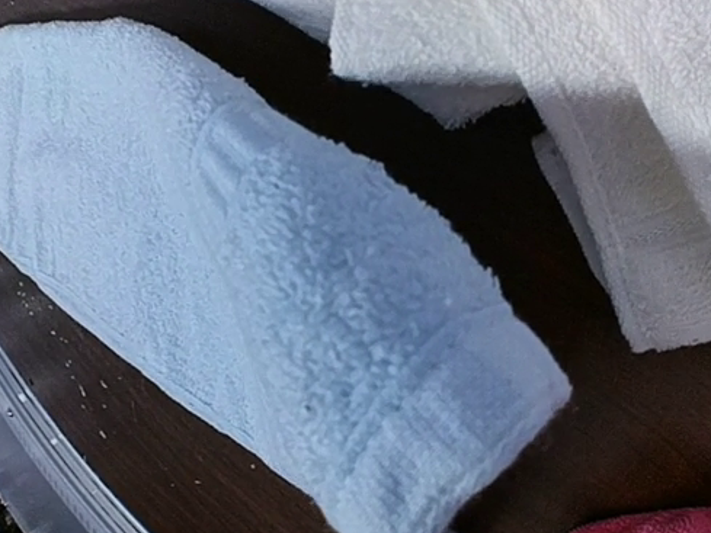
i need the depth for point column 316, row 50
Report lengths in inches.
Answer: ~5.8 inches
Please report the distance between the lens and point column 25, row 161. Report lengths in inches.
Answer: ~9.9 inches
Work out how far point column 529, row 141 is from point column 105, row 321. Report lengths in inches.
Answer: ~8.4 inches
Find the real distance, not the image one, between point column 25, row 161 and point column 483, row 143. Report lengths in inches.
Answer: ~10.5 inches
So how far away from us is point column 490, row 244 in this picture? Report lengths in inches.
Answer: ~5.3 inches
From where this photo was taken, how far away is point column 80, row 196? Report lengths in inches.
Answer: ~8.7 inches
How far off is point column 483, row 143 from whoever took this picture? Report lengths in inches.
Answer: ~5.1 inches
